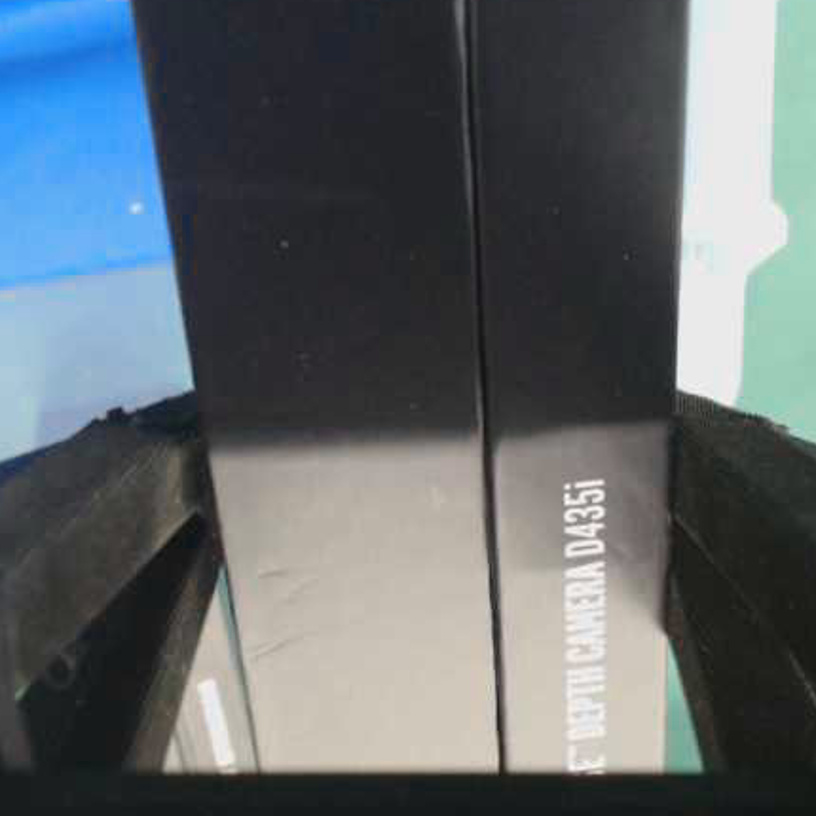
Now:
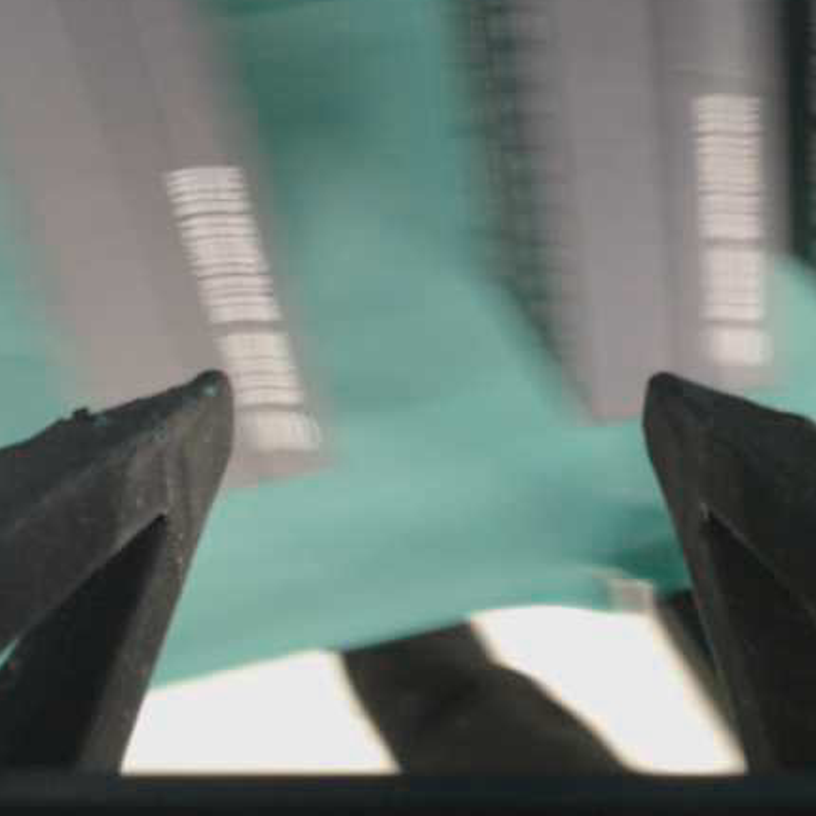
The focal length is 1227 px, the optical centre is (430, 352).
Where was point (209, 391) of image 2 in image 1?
on the gripper
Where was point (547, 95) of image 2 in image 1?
hidden
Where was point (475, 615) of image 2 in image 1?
out of view
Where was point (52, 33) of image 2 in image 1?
out of view
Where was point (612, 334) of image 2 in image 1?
out of view
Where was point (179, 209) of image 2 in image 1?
out of view
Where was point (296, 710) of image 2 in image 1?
out of view
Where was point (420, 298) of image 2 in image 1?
hidden
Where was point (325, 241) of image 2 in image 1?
out of view
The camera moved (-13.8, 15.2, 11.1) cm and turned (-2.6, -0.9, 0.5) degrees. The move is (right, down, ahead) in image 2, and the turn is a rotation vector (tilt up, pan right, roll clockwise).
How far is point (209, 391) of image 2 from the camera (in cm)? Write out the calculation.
Same point in image 1: it moves with the camera, so can't triangulate
Depth by eye ≈ 15.8 cm
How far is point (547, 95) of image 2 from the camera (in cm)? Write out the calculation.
Same point in image 1: hidden, so can't triangulate
Depth by eye ≈ 28.3 cm
